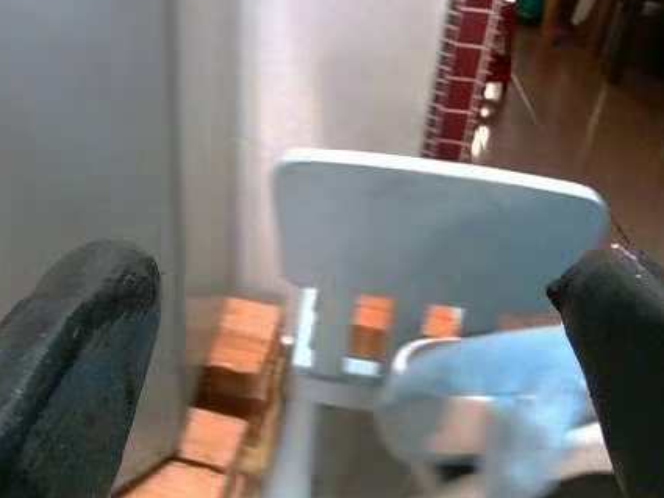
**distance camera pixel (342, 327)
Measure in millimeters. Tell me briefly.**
The z-distance from the camera to pixel (342, 327) is 808 millimeters.

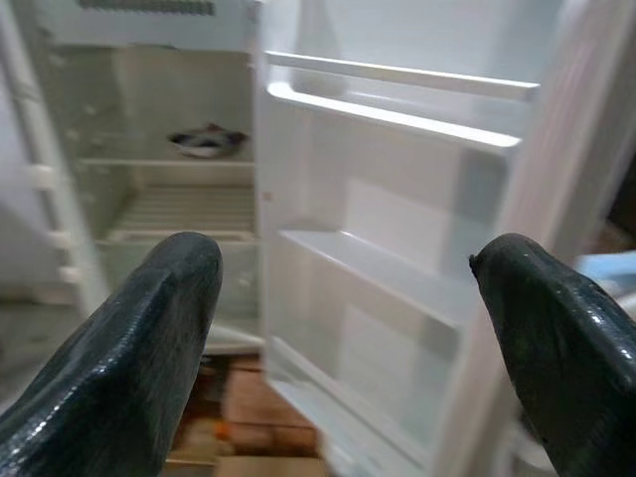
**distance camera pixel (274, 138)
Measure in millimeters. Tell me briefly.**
The z-distance from the camera to pixel (274, 138) is 541 millimeters.

